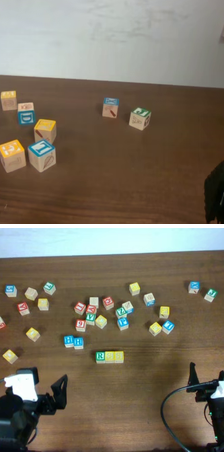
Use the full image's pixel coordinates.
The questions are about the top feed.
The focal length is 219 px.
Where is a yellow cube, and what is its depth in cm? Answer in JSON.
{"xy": [11, 155], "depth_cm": 31.1}
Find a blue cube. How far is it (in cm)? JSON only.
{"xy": [41, 155], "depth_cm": 31.2}
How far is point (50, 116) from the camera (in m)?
0.460
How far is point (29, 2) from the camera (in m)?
0.542
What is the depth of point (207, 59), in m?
0.592
